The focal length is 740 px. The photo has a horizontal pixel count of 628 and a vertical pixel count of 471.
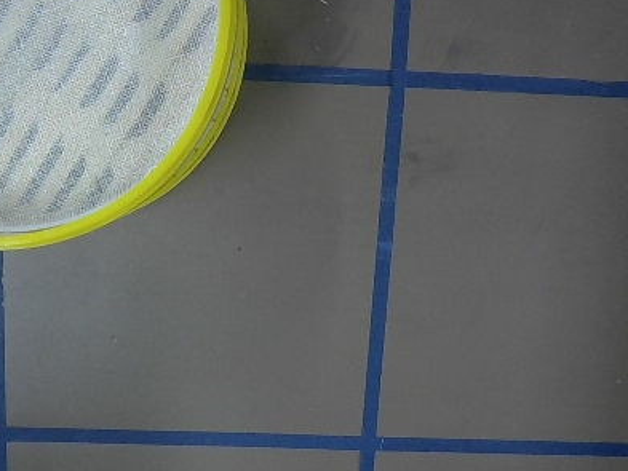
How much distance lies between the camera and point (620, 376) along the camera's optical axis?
49.6 cm

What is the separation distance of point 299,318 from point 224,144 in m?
0.12

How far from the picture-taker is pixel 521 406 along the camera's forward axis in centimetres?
49.5

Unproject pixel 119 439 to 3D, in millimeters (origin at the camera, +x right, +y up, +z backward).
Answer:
(-129, -135, -481)

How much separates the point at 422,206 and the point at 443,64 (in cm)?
8.7

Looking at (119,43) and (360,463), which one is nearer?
(119,43)

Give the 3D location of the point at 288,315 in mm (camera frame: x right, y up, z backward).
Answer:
(-16, -51, -473)

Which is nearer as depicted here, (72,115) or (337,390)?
(72,115)

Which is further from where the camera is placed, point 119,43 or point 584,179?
point 584,179

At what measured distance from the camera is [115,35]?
1.161 feet

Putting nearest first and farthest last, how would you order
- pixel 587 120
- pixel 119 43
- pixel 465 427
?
pixel 119 43
pixel 587 120
pixel 465 427

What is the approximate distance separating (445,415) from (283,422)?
0.353 ft

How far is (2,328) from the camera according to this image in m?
0.46

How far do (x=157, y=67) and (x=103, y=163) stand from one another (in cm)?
5.4

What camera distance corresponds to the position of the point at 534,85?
0.46 m

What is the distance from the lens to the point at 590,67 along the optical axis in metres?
0.46

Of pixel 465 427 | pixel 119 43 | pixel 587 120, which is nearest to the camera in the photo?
pixel 119 43

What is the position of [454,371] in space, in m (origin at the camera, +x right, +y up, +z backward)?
(0.092, -0.090, -0.487)

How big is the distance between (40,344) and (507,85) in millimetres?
334

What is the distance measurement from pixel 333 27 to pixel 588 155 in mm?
178

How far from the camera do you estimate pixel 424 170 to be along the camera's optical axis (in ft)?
1.52

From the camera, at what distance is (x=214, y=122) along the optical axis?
0.37m

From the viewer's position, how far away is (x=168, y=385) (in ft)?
1.56
